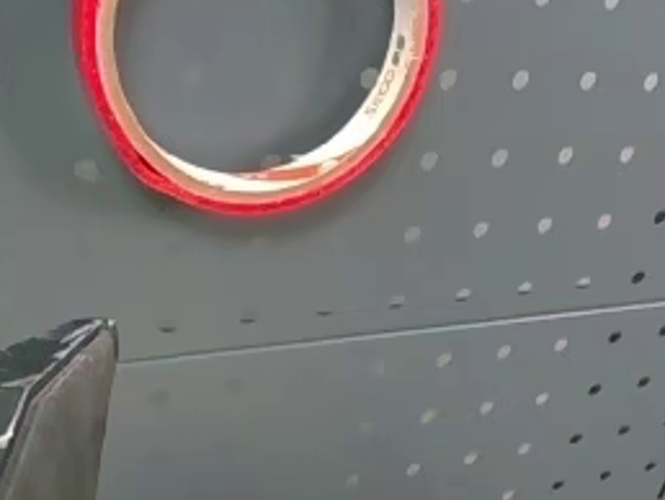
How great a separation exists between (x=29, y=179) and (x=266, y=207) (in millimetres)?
57

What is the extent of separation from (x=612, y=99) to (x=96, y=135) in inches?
5.99

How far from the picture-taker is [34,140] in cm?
23.6

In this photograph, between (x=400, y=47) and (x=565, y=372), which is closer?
(x=400, y=47)

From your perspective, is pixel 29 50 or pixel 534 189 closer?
pixel 29 50

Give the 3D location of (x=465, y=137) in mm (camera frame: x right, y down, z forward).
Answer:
(37, -31, 287)

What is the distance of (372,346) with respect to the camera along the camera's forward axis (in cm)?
31.0

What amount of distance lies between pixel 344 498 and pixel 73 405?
242mm

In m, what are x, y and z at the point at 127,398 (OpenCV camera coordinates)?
(-0.057, 0.041, 0.281)

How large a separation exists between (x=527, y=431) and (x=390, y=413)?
0.200ft

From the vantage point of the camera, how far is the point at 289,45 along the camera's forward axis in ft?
0.824

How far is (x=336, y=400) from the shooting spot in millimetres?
314

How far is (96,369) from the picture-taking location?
115 mm

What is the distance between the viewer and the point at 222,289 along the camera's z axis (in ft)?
0.909

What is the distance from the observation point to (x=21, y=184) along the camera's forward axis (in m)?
0.240

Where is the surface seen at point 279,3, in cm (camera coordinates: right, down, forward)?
(-1.3, -5.9, 24.5)

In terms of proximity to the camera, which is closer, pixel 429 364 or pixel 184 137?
pixel 184 137

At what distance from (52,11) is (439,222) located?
12.6 centimetres

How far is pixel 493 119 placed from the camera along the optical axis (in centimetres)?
28.8

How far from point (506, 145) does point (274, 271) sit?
7.6 cm

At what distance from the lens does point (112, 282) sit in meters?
0.262
